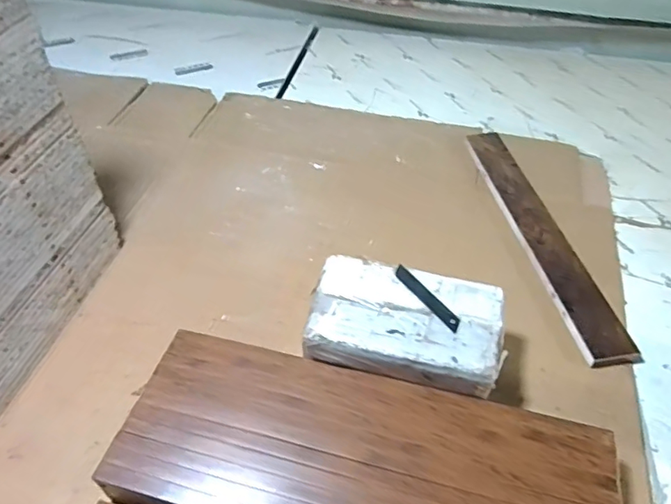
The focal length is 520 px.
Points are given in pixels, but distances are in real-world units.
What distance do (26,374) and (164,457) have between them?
0.760 feet

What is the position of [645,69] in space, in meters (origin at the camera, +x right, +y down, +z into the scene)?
(0.630, -0.370, 1.063)

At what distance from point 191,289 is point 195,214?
143 mm

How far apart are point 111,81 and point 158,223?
435 millimetres

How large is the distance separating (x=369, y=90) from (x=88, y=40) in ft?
2.189

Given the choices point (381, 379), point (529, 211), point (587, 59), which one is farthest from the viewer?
point (587, 59)

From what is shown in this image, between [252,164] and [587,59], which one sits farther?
[587,59]

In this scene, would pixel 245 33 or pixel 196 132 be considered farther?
pixel 245 33

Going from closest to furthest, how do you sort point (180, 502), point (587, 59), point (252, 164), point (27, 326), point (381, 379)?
point (180, 502) < point (381, 379) < point (27, 326) < point (252, 164) < point (587, 59)

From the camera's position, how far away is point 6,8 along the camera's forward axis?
501 mm

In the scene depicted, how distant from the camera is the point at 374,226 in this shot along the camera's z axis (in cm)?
78.2

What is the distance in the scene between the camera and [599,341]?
2.080 ft

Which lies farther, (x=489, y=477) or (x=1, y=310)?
(x=1, y=310)

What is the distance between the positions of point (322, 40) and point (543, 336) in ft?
2.726

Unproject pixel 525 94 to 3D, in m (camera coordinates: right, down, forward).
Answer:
(0.372, -0.309, 1.025)

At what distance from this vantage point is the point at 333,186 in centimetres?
83.3

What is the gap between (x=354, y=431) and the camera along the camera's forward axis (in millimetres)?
509

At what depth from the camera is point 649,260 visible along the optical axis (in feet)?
2.474

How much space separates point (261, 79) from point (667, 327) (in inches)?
32.59

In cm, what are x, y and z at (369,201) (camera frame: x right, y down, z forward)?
(5.4, -7.8, 81.2)

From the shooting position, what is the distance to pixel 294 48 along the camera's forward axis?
1154mm

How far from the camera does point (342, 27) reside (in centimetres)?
120.0

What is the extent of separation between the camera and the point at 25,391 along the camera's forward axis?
595mm
